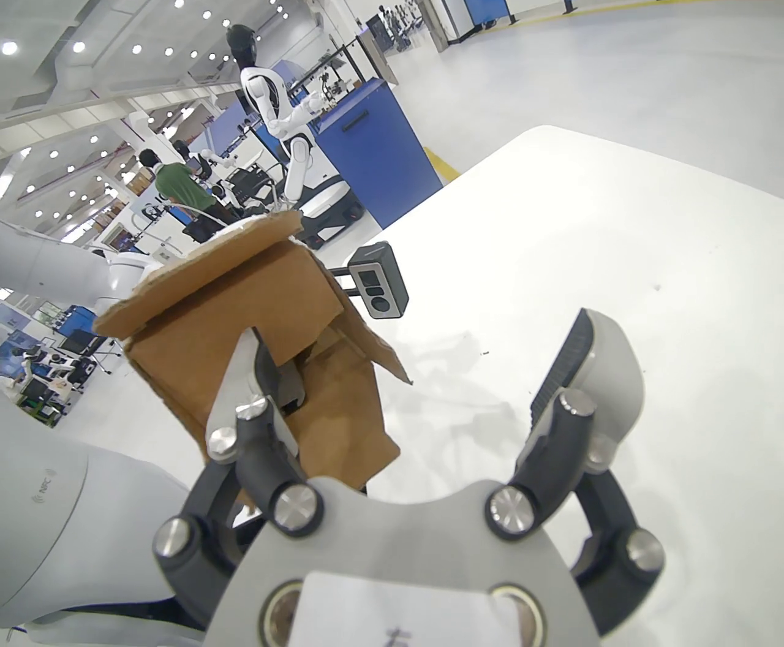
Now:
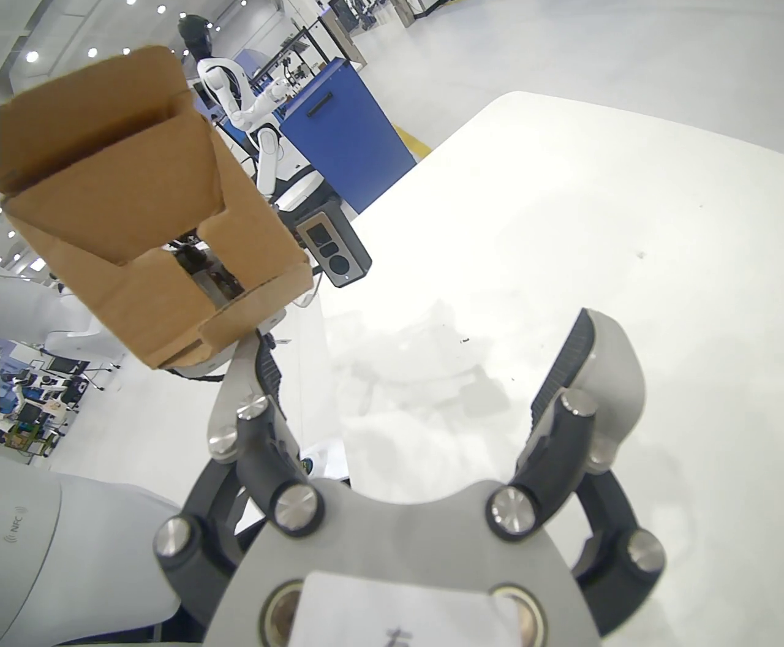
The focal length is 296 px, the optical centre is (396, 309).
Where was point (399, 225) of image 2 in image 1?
[425, 242]
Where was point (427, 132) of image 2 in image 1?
[453, 153]
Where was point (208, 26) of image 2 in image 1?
[253, 36]
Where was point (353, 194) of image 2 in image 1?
[379, 208]
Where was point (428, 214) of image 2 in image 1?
[455, 234]
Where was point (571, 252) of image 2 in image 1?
[591, 281]
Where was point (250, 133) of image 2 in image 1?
[283, 141]
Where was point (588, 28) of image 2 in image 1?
[619, 66]
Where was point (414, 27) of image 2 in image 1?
[448, 52]
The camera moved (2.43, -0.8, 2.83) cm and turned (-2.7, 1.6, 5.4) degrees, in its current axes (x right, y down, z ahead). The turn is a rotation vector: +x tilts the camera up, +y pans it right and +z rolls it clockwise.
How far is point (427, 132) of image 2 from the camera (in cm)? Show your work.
In image 1: (453, 153)
Lens distortion: small
Without the rotation = (453, 153) rotated by (2.7, -1.6, -5.4) degrees = (430, 131)
Parallax in x = 430 - 427 = 3 px, too small to triangulate
Depth by eye ≈ 236.3 cm
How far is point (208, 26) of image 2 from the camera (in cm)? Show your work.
In image 1: (253, 36)
Lens distortion: too large to triangulate
Depth by eye ≈ 177.2 cm
